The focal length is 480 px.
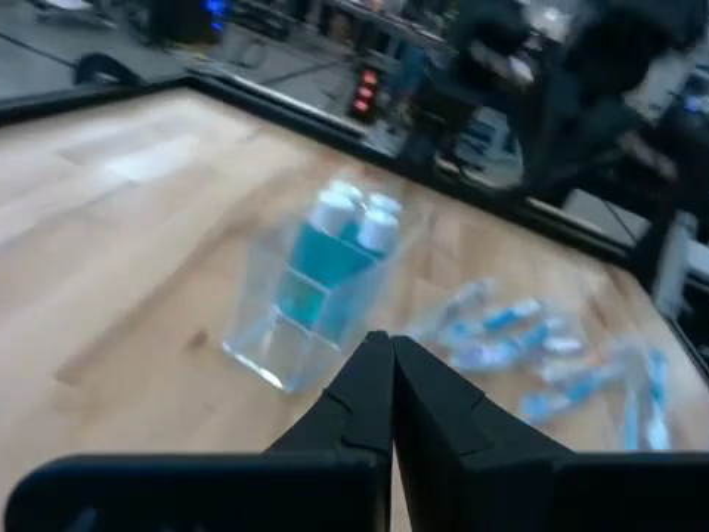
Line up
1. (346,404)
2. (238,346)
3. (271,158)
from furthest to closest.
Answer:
(271,158)
(238,346)
(346,404)

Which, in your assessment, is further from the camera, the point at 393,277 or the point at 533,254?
the point at 533,254

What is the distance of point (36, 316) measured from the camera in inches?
9.28

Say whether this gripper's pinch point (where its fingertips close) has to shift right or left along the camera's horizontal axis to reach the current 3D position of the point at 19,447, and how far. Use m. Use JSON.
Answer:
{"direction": "left", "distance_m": 0.140}

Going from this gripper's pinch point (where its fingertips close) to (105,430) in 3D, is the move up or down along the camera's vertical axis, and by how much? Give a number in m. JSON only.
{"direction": "down", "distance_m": 0.050}

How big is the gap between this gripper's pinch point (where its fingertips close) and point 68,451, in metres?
0.156

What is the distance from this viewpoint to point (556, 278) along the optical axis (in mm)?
516

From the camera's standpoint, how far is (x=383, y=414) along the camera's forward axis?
6.9 centimetres

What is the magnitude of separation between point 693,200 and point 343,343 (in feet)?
1.813

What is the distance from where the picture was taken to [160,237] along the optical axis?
1.069ft

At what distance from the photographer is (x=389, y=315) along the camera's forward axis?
1.139ft

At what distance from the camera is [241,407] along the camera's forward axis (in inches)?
9.30

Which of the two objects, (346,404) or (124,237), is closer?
(346,404)

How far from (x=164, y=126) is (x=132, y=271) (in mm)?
243

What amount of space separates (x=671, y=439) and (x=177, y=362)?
13.52 inches

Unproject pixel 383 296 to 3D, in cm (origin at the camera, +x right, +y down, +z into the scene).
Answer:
(2.1, 2.3, 36.5)

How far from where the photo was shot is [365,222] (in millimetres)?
293

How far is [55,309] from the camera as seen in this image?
0.799ft

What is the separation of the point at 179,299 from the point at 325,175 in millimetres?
277

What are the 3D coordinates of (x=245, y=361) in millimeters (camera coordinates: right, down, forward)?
(-60, 52, 262)

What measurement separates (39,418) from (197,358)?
76mm

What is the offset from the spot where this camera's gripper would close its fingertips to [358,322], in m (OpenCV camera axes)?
(-0.006, 0.019, 0.218)

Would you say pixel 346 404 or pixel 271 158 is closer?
pixel 346 404

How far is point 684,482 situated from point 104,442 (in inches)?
8.41

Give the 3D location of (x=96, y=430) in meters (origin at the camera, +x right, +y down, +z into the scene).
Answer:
(-0.110, 0.070, 0.199)

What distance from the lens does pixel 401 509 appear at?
0.733ft

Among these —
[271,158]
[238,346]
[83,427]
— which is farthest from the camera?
[271,158]
